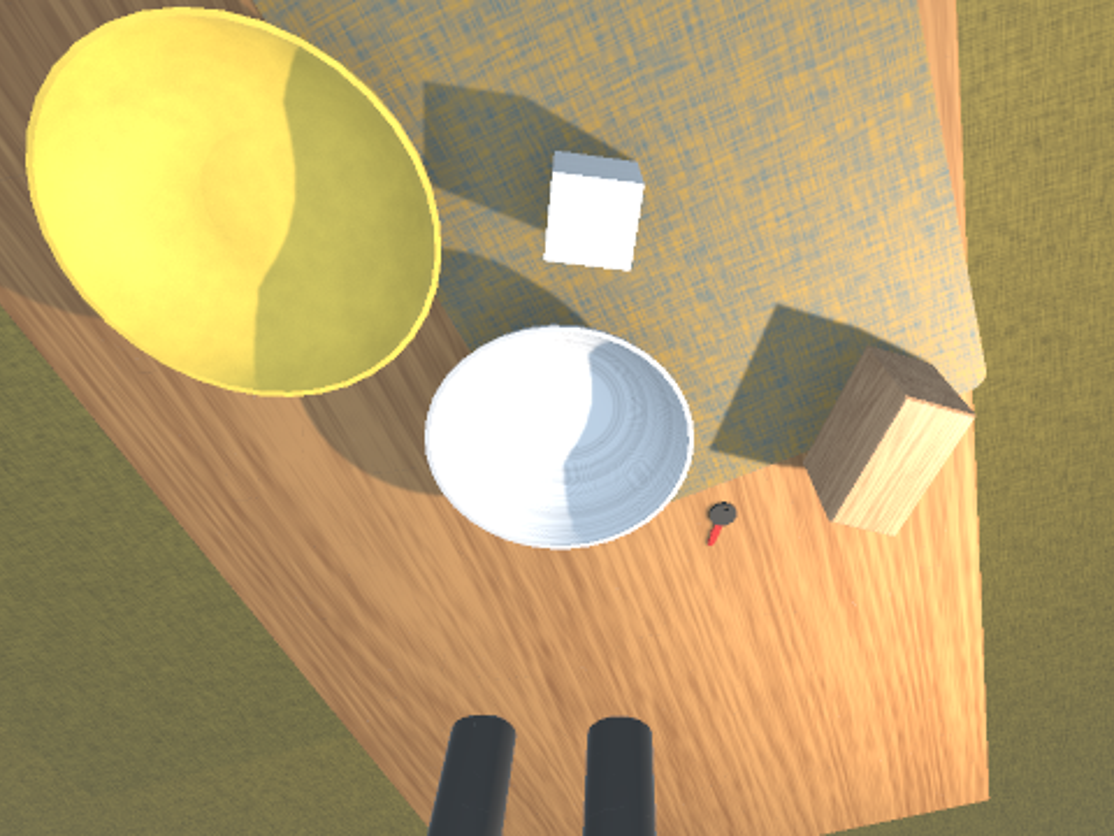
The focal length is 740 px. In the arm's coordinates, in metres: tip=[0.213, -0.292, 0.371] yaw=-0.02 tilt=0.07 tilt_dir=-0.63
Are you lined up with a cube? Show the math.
Cube: at (592, 210)
Where the gripper would land: (565, 218)
Error right in the picture: about 0.014 m
Error up in the picture: about 0.004 m
Picture right, in the arm's axes = (cos(yaw), sin(yaw)) = (cos(-0.02), sin(-0.02)) = (1.000, -0.020)
Picture up, in the arm's axes = (-sin(yaw), cos(yaw)) = (0.020, 1.000)
Move = error right * picture right + error up * picture up = 0.014 * (1.000, -0.020) + 0.004 * (0.020, 1.000) = (0.014, 0.004) m
Target = tip + move = (0.213, -0.292) + (0.014, 0.004) = (0.227, -0.288) m
Length of the move = sqrt(0.014^2 + 0.004^2) = 0.015 m
Lined up (within 0.02 m)? 0.015 < 0.02, so yes
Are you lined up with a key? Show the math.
Key: at (720, 519)
Where the gripper would land: (565, 218)
Error right in the picture: about 0.107 m
Error up in the picture: about -0.234 m
Picture right, in the arm's axes = (cos(yaw), sin(yaw)) = (cos(-0.02), sin(-0.02)) = (1.000, -0.020)
Picture up, in the arm's axes = (-sin(yaw), cos(yaw)) = (0.020, 1.000)
Move = error right * picture right + error up * picture up = 0.107 * (1.000, -0.020) + (-0.234) * (0.020, 1.000) = (0.102, -0.236) m
Target = tip + move = (0.213, -0.292) + (0.102, -0.236) = (0.315, -0.528) m
Length of the move = sqrt(0.102^2 + (-0.236)^2) = 0.257 m
Lined up (within 0.02 m)? 0.257 >= 0.02, so no
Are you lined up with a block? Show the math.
Block: at (885, 442)
Where the gripper would land: (565, 218)
Error right in the picture: about 0.183 m
Error up in the picture: about -0.124 m
Picture right, in the arm's axes = (cos(yaw), sin(yaw)) = (cos(-0.02), sin(-0.02)) = (1.000, -0.020)
Picture up, in the arm's axes = (-sin(yaw), cos(yaw)) = (0.020, 1.000)
Move = error right * picture right + error up * picture up = 0.183 * (1.000, -0.020) + (-0.124) * (0.020, 1.000) = (0.181, -0.128) m
Target = tip + move = (0.213, -0.292) + (0.181, -0.128) = (0.394, -0.420) m
Length of the move = sqrt(0.181^2 + (-0.128)^2) = 0.222 m
Lined up (within 0.02 m)? 0.222 >= 0.02, so no
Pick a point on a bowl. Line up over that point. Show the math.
Bowl: at (560, 437)
Where the gripper would land: (565, 218)
Error right in the picture: about -0.007 m
Error up in the picture: about -0.158 m
Picture right, in the arm's axes = (cos(yaw), sin(yaw)) = (cos(-0.02), sin(-0.02)) = (1.000, -0.020)
Picture up, in the arm's axes = (-sin(yaw), cos(yaw)) = (0.020, 1.000)
Move = error right * picture right + error up * picture up = -0.007 * (1.000, -0.020) + (-0.158) * (0.020, 1.000) = (-0.010, -0.158) m
Target = tip + move = (0.213, -0.292) + (-0.010, -0.158) = (0.203, -0.450) m
Length of the move = sqrt((-0.010)^2 + (-0.158)^2) = 0.158 m
Lined up already (within 0.02 m)? 0.158 >= 0.02, so no
